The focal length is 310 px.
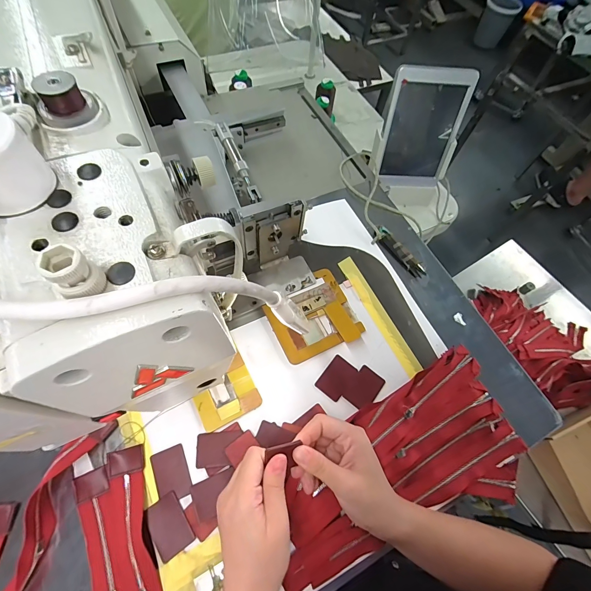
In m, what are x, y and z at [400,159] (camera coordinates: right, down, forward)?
(0.218, -0.283, 0.648)

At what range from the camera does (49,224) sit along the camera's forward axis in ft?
0.53

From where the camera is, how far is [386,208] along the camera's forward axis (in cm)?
53.4

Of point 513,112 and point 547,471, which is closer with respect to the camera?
point 547,471

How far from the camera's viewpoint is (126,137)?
0.660 feet

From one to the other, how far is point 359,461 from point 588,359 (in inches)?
30.08

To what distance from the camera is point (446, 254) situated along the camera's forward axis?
4.861 ft

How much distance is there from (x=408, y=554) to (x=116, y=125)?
43.7cm

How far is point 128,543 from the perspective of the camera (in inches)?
12.00

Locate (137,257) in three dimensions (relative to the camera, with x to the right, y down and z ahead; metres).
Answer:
(-0.080, -0.019, 0.157)

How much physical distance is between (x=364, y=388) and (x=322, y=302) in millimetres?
126

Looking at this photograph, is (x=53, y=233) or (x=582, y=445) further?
(x=582, y=445)

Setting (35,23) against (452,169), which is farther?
(452,169)

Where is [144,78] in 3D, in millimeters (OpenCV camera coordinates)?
(-274, -394, 565)

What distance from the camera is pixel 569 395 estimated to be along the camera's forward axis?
0.65 metres

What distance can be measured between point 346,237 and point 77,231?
1.316 feet

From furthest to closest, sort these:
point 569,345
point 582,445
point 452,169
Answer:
point 452,169, point 569,345, point 582,445

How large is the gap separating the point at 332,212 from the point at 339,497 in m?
0.40

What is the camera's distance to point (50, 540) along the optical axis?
0.31 meters

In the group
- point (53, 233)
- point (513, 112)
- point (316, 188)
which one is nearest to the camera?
point (53, 233)

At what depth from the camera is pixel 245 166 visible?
0.42 metres

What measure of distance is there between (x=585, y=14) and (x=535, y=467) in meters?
1.58

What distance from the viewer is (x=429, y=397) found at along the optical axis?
392 mm
